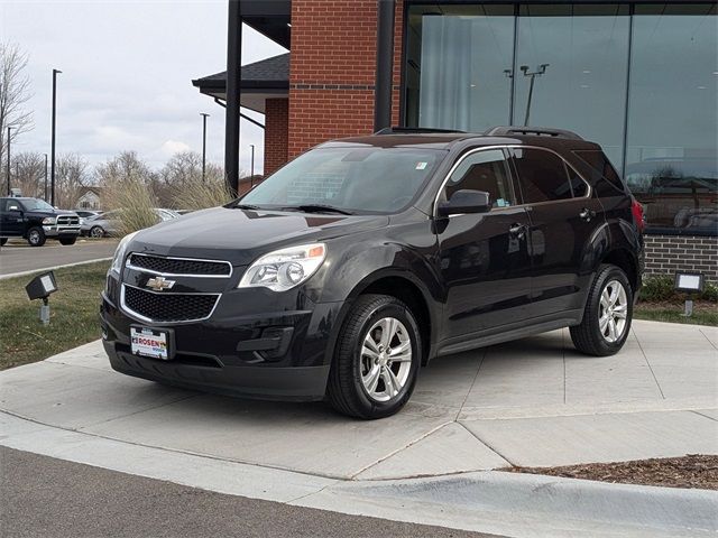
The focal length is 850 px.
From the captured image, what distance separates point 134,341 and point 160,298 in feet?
1.11

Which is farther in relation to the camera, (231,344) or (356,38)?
(356,38)

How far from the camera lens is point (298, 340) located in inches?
197

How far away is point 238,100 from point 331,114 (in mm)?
2992

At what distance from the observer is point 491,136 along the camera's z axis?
267 inches

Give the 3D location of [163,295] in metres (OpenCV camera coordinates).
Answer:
(-1.21, 0.16, 5.28)

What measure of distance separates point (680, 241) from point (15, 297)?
8.69 meters

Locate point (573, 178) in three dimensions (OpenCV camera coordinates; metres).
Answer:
(1.84, -0.77, 7.29)

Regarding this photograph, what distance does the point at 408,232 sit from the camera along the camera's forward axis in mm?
5672

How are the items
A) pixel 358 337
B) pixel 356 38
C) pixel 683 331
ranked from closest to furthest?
pixel 358 337, pixel 683 331, pixel 356 38

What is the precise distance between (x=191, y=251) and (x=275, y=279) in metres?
0.59

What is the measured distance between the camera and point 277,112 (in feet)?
71.6

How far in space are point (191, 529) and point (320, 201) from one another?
2929 mm

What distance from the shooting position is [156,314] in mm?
5305

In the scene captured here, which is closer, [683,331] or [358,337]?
[358,337]

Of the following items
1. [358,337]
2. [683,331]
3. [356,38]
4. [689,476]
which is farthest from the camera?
[356,38]

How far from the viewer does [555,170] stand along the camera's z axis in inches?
281

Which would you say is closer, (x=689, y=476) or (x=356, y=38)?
(x=689, y=476)

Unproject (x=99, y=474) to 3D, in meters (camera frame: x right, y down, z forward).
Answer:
(-1.38, 1.09, 4.52)

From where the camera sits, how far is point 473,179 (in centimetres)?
636

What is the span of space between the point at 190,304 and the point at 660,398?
10.9ft

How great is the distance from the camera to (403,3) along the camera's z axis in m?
12.4

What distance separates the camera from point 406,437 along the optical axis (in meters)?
5.09
